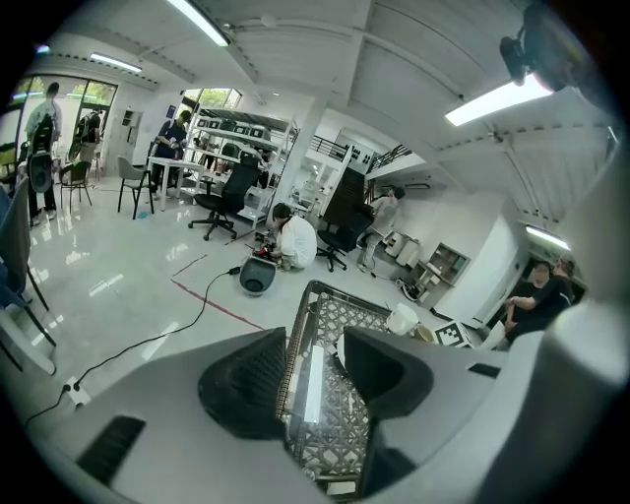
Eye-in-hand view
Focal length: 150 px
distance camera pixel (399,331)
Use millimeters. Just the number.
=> 466
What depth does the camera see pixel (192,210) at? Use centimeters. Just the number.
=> 212.7
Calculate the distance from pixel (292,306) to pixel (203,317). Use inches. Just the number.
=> 29.2
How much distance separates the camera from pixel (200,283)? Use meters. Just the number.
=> 1.066
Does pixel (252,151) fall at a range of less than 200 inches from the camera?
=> Yes
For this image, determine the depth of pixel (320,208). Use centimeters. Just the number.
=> 489.9
